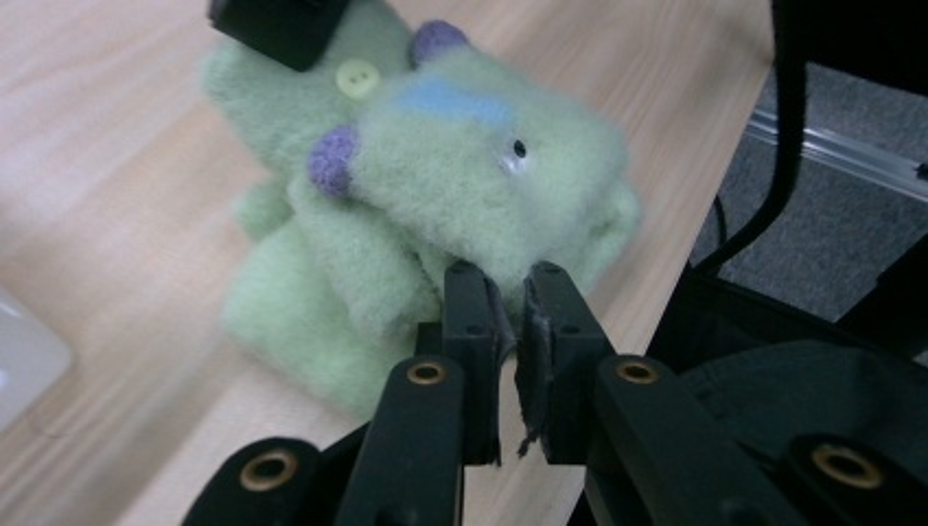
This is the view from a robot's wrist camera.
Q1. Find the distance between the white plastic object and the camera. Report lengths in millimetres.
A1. ~122 mm.

